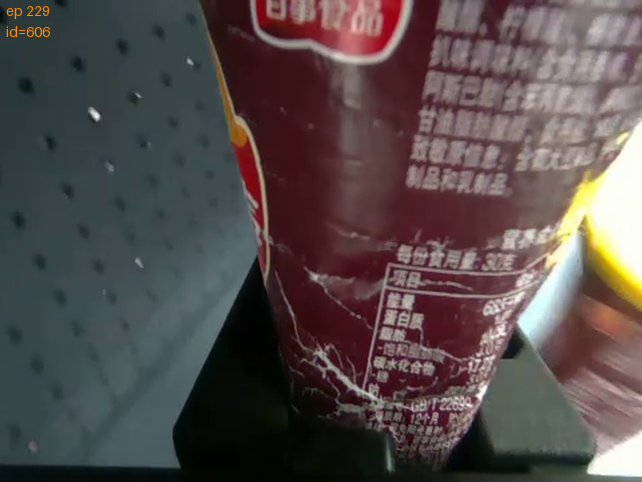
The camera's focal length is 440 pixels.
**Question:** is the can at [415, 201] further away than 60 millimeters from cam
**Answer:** no

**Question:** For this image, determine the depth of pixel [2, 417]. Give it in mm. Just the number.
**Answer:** 195

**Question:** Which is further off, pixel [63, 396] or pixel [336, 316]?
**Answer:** pixel [63, 396]

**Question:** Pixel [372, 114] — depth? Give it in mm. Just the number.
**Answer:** 45

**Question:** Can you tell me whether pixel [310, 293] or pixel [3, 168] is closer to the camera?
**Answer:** pixel [310, 293]

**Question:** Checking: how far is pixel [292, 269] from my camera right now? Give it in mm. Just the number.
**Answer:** 60

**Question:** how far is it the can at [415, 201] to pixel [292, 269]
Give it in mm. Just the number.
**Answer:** 20

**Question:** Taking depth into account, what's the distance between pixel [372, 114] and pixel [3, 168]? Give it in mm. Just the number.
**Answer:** 173

